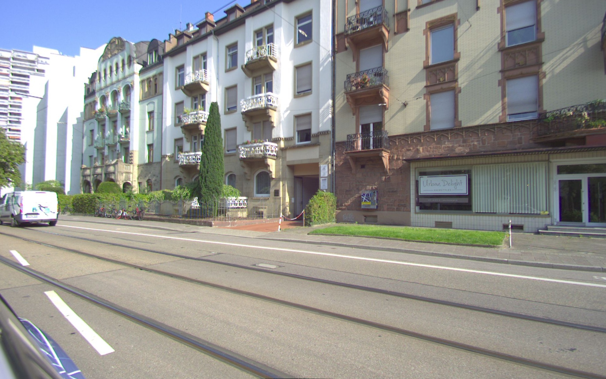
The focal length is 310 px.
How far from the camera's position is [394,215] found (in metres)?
17.8

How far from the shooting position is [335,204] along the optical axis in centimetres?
1950

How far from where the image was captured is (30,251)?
908cm

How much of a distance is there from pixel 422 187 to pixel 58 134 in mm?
60145

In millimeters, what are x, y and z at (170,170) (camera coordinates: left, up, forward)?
(12665, 1737, 31226)

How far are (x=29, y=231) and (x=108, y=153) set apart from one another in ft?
84.3

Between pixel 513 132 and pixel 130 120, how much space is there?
35.8 metres

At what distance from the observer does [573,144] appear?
43.2ft

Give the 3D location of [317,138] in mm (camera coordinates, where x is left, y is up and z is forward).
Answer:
(-1319, 3224, 21085)

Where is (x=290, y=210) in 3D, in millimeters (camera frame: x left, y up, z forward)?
(536, -1518, 22545)

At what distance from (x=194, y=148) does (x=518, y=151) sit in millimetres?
25005

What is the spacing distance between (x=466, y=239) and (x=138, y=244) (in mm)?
11396

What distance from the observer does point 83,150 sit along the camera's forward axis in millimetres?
43683

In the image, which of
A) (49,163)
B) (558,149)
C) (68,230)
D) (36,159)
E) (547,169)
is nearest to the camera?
(558,149)

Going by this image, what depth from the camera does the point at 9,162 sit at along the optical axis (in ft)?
164

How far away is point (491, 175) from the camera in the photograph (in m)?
15.2

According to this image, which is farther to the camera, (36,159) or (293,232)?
(36,159)

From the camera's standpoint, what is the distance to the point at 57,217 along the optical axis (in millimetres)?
17443

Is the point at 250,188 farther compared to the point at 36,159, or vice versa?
the point at 36,159

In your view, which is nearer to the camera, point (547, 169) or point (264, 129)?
point (547, 169)

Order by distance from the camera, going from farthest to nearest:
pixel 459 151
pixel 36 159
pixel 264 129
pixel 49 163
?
pixel 36 159, pixel 49 163, pixel 264 129, pixel 459 151

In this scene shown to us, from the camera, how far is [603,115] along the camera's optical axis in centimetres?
1289

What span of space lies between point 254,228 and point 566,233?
13984mm
